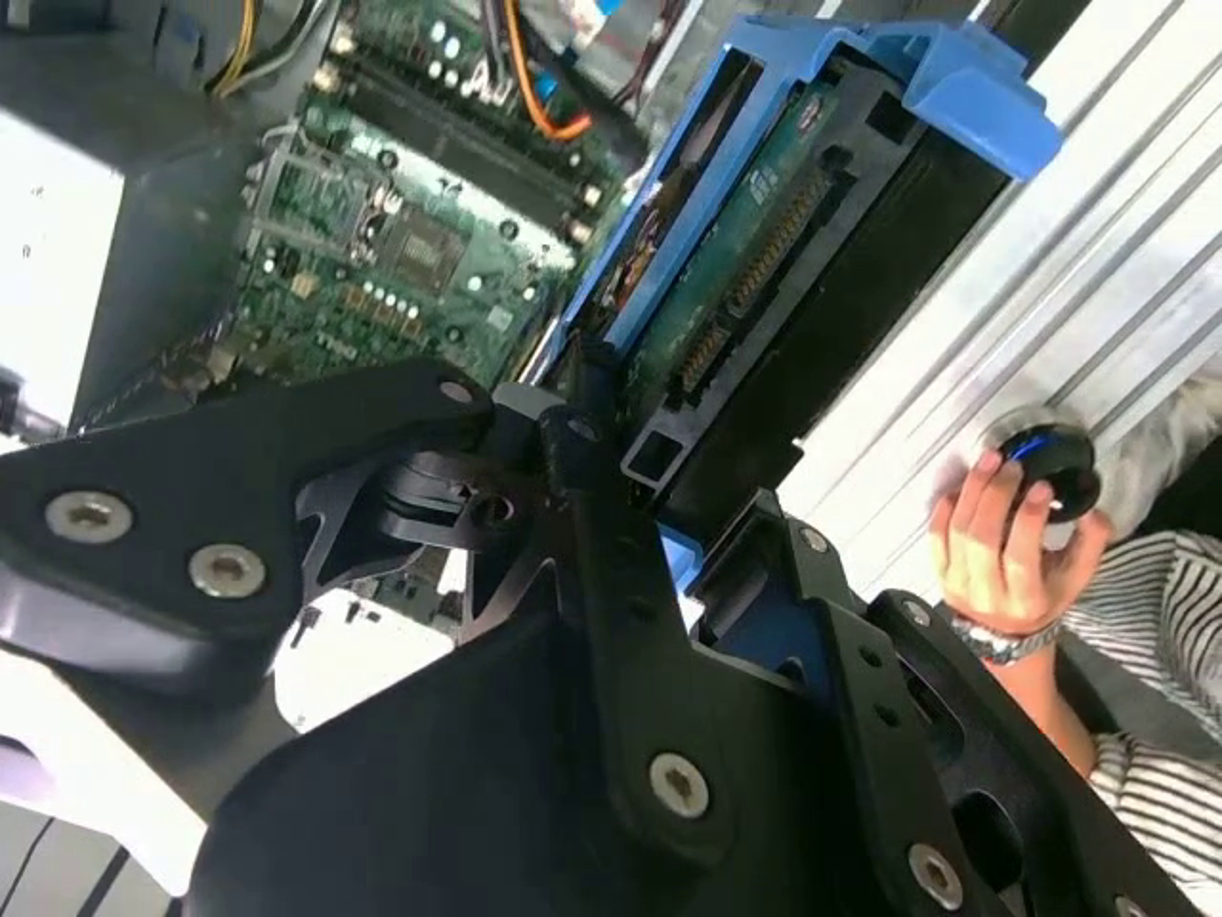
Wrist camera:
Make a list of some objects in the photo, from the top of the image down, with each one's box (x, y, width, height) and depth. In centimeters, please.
- green circuit board: [621, 84, 213, 340], 12.7 cm
- green circuit board: [221, 99, 354, 287], 43.9 cm
- silver wristwatch: [951, 611, 111, 56], 54.5 cm

